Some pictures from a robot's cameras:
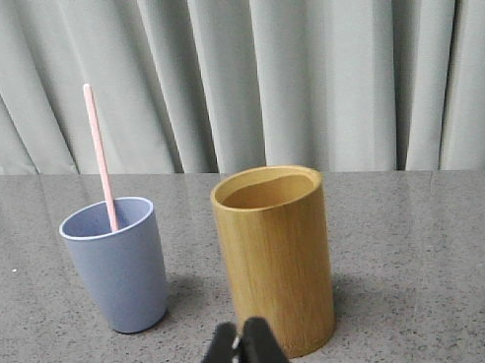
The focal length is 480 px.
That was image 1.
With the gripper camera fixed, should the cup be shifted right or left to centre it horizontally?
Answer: Right.
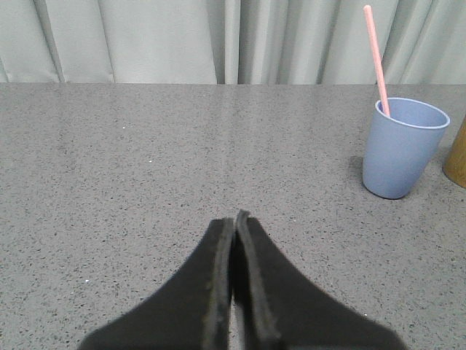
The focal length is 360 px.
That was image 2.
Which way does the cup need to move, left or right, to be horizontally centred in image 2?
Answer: Left.
